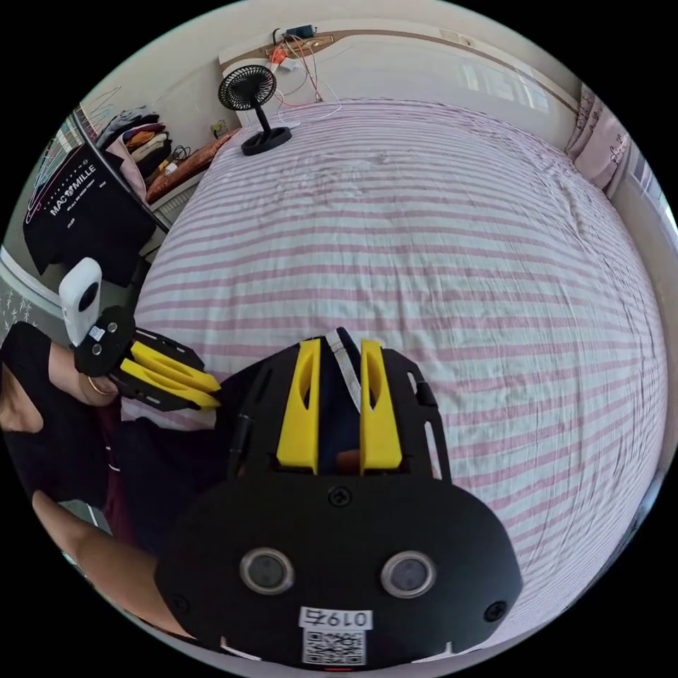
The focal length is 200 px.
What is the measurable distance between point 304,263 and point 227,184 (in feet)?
1.66

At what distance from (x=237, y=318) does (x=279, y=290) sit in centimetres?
8.3

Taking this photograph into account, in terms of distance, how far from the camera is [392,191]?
33.2 cm

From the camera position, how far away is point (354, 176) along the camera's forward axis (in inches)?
14.16

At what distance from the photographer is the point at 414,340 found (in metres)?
0.25

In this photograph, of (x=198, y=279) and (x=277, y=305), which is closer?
(x=277, y=305)

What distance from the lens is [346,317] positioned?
0.27m

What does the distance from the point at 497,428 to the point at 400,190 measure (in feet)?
1.51

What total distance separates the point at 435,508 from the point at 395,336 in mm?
229

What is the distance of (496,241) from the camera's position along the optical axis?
0.892ft

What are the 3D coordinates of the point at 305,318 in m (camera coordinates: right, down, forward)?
(-0.051, -0.037, 0.277)

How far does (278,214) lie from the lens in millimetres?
354

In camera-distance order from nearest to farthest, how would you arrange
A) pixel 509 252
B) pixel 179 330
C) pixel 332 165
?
pixel 509 252, pixel 179 330, pixel 332 165

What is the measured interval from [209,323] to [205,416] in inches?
6.25

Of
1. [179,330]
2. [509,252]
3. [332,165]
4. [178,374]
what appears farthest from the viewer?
[332,165]

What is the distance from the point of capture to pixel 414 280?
27.4 cm

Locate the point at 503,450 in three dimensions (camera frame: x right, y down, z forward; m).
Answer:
(0.221, 0.144, 0.190)

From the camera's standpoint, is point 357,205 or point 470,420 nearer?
point 470,420

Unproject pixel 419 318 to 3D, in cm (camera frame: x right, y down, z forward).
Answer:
(10.7, -3.5, 25.8)

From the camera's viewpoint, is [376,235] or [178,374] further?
[376,235]

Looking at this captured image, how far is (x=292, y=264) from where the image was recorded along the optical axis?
0.31m

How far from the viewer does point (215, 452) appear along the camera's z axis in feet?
0.74

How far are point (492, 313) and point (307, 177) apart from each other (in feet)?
1.64
